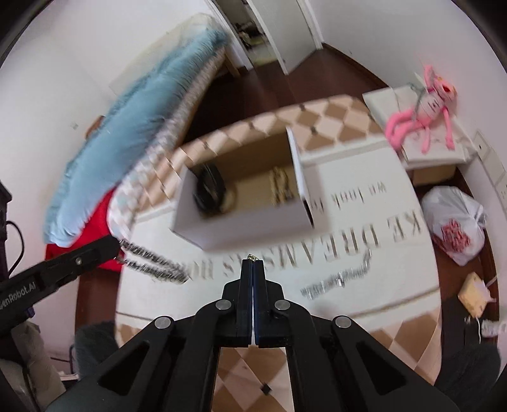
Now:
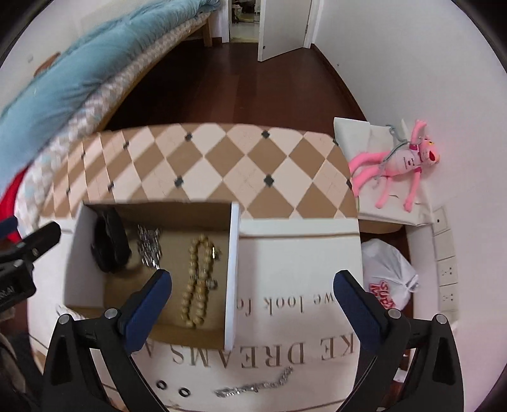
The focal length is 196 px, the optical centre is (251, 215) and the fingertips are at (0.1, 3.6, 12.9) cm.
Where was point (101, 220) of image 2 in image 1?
[203, 172]
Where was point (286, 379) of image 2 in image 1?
[367, 263]
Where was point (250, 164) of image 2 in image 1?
[297, 127]
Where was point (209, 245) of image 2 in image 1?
[282, 172]
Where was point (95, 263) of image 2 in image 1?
[197, 209]
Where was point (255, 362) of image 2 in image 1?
[336, 250]
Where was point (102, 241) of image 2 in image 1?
[202, 192]
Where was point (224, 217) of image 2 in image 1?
[286, 147]
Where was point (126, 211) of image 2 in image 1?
[219, 165]
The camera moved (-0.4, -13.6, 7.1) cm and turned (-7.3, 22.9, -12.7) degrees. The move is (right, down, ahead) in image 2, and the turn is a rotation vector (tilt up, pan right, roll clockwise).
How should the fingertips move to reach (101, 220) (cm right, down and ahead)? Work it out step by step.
Match in image 1: (203, 172)
Lens distortion: noticeable, but triangulation still works here
With the camera's turn undone = (203, 172) rotated by (7.3, -22.9, 12.7) degrees = (119, 111)
Disparity in y = 111 - 220 = -109 px
Pixels from centre = 111 - 215 = -104 px
Depth = (focal length × move down - pixels from centre × move ahead) / disparity = (196 × (-13.6) - (-104) × 7.1) / (-109) = (-2665.6 - (-738.4)) / (-109) = -1927.2 / (-109) = 17.7 cm
Right of the camera ≈ -17.3 cm
Down from the camera ≈ 0.6 cm
Offset = (right, down, depth) - fingertips = (-17.3, 0.6, 17.7) - (0.1, 3.6, 12.9) = (-17.4, -3.0, 4.8) cm
Between the fingers? no
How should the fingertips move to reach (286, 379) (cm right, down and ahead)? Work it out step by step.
Match in image 1: (367, 263)
Lens distortion: too large to triangulate
Depth ≈ 16.0 cm
Right of the camera ≈ 3.9 cm
Down from the camera ≈ 18.3 cm
Offset = (right, down, depth) - fingertips = (3.9, 18.3, 16.0) - (0.1, 3.6, 12.9) = (3.8, 14.7, 3.1) cm
Between the fingers? no
